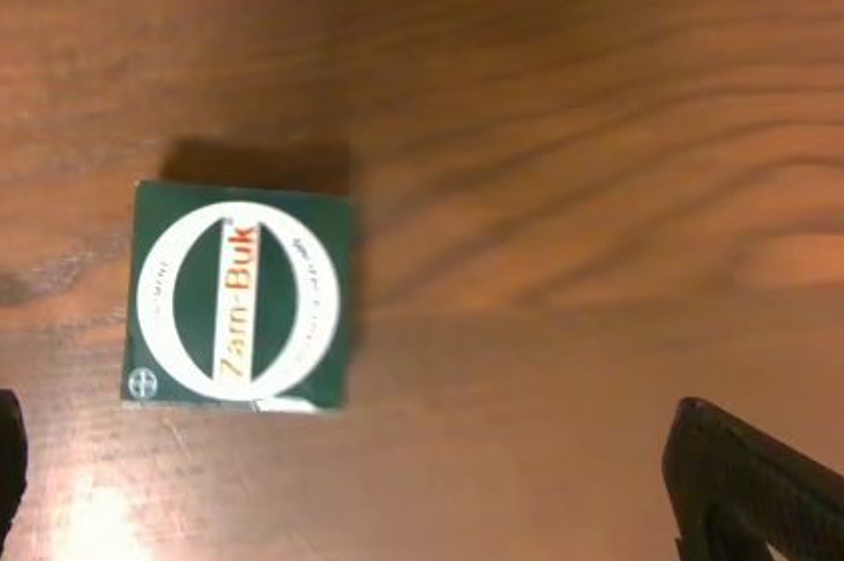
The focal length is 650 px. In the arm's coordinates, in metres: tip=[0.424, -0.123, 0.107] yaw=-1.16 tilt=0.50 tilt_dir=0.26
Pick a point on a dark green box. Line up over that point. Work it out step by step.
Dark green box: pixel (239, 311)
Where the gripper would land: (315, 354)
Error right in the image ≈ -0.022 m
Error up in the image ≈ 0.013 m
Image right, in the arm's axes = (cos(yaw), sin(yaw)) = (cos(-1.16), sin(-1.16)) = (0.399, -0.917)
Image up, in the arm's axes = (-sin(yaw), cos(yaw)) = (0.917, 0.399)
Move = error right · image right + error up · image up = -0.022 · (0.399, -0.917) + 0.013 · (0.917, 0.399) = (0.003, 0.025) m
Target = tip + move = (0.424, -0.123) + (0.003, 0.025) = (0.427, -0.098) m
Distance to move = √(0.003² + 0.025²) = 0.025 m
Already lined up (within 0.02 m)? 0.025 ≥ 0.02, so no
